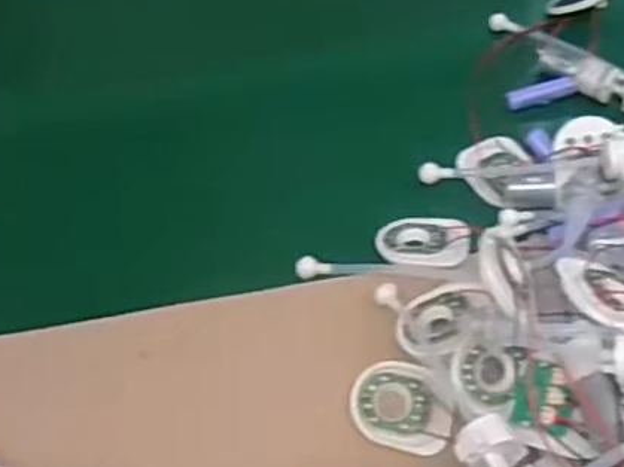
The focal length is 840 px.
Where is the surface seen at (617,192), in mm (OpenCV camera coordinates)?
(191, -25, 512)

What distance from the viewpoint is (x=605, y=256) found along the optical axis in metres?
0.45

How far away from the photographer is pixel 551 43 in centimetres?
62.9

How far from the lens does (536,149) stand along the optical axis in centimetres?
57.5

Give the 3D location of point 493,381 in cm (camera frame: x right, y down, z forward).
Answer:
(9.9, 8.1, 45.9)

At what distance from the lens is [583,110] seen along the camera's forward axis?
2.047 ft

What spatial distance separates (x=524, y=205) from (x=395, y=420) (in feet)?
0.56

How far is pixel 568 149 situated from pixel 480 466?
24.8cm

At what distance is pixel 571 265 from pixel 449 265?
98 millimetres

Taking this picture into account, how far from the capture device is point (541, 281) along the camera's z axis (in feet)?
1.51

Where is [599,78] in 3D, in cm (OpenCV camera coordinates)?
(21.1, -11.4, 59.8)

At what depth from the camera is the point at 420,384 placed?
48.9 centimetres

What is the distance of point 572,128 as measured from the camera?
0.57 meters

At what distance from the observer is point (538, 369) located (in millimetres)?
430

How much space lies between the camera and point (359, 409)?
486 millimetres
